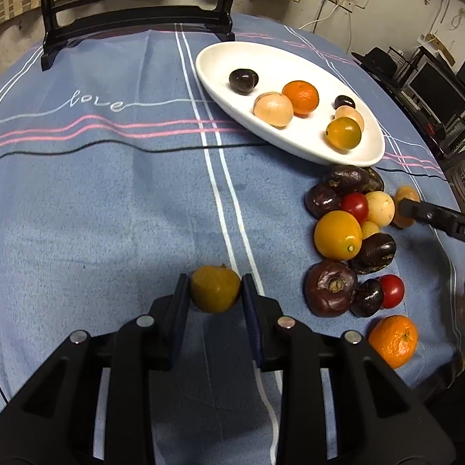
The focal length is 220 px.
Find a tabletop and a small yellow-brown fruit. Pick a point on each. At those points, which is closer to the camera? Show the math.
Tabletop: pixel (69, 217), depth ≈ 13.7 cm
Small yellow-brown fruit: pixel (215, 294), depth ≈ 10.9 cm
Compare the depths: 10.9 < 13.7
Closer to the camera: small yellow-brown fruit
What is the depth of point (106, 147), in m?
0.164
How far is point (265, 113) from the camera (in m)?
0.192
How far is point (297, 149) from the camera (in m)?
0.171
